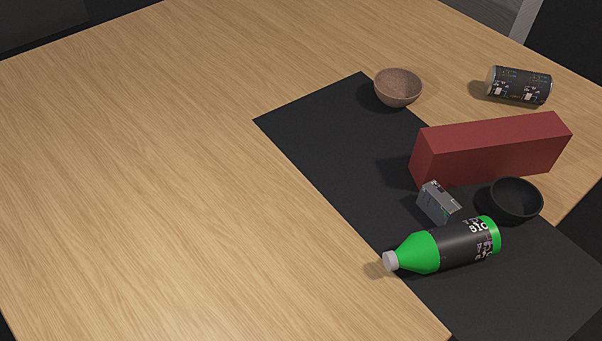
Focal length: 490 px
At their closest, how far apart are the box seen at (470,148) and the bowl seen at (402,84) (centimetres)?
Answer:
13 cm
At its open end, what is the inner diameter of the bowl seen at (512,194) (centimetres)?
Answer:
8 cm
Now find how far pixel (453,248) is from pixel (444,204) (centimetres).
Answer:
9 cm
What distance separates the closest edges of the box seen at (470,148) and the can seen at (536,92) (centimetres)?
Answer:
12 cm
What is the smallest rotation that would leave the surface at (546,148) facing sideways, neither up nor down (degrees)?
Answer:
0°
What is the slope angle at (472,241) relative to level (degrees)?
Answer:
31°
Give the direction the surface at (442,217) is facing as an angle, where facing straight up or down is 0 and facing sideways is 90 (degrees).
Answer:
90°
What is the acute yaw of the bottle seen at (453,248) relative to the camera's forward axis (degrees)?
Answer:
70°
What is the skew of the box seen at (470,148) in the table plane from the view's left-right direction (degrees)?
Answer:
13°
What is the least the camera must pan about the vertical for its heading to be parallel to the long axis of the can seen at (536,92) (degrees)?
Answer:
79°
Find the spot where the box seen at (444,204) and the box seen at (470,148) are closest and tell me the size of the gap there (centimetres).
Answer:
1 cm
